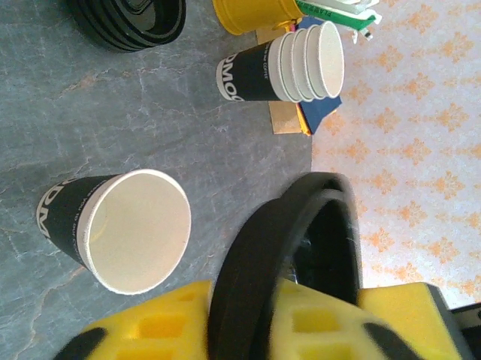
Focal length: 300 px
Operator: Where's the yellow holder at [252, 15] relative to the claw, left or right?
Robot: Right
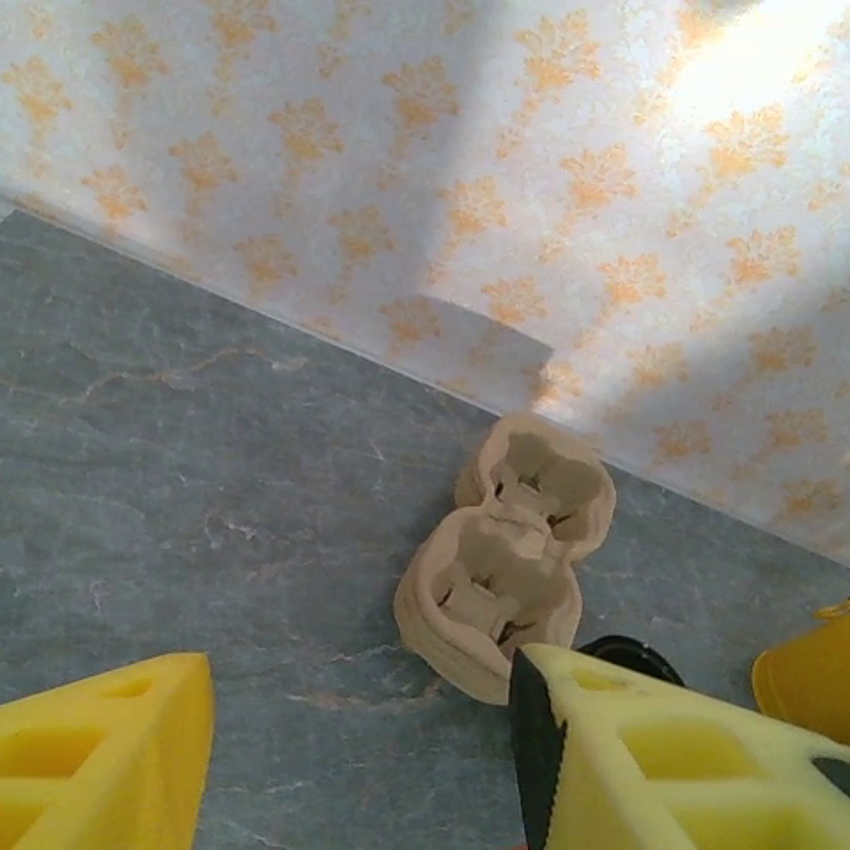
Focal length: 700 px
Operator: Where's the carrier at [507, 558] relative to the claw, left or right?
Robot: Right
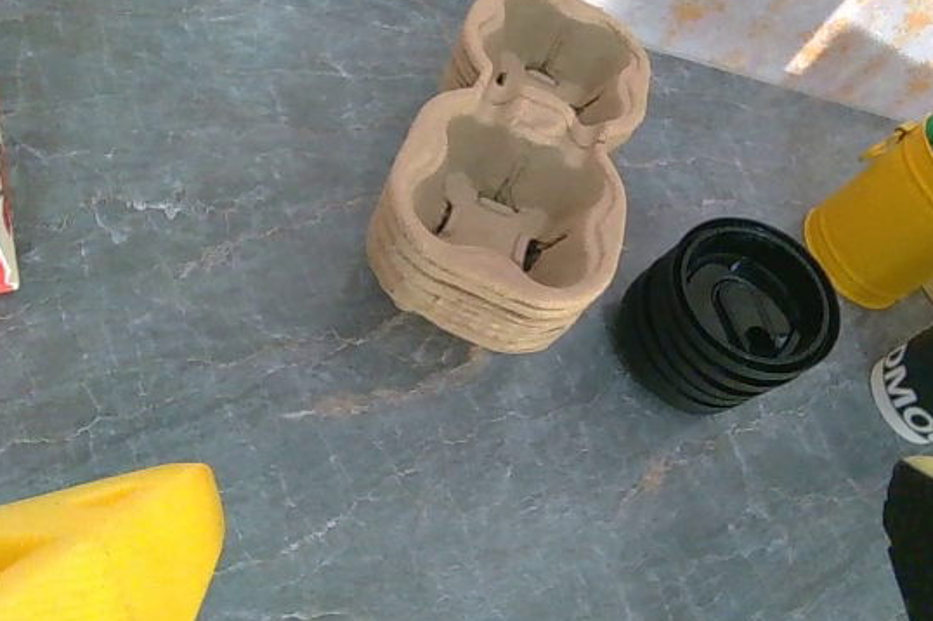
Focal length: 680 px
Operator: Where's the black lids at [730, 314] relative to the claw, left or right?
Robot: Right
